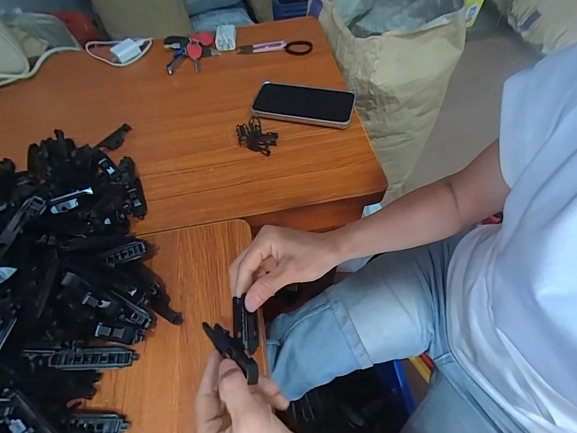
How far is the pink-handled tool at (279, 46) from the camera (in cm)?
61.3
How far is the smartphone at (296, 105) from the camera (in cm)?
50.2
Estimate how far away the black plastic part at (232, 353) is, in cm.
25.3
